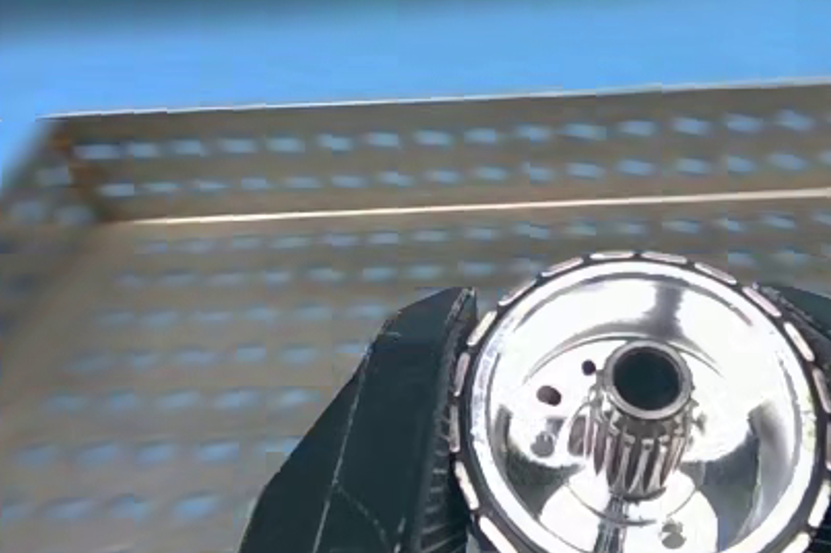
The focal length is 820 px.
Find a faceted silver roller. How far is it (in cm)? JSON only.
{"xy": [646, 438], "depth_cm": 7.4}
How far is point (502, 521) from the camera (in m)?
0.07
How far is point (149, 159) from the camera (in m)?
0.30
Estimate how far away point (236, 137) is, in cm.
29.7
